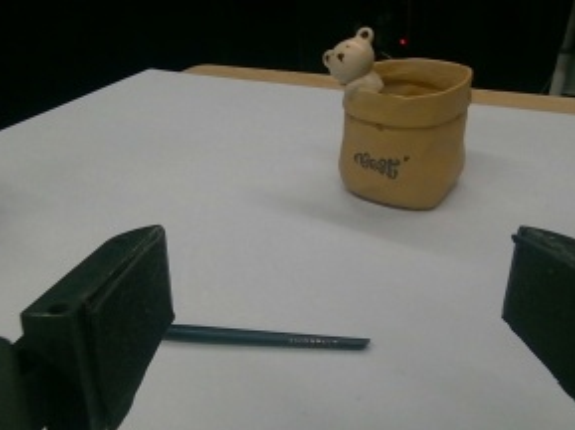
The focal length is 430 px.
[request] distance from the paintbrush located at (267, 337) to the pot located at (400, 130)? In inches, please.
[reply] 5.5
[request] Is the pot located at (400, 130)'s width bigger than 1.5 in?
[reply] Yes.
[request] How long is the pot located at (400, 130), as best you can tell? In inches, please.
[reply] 4.0
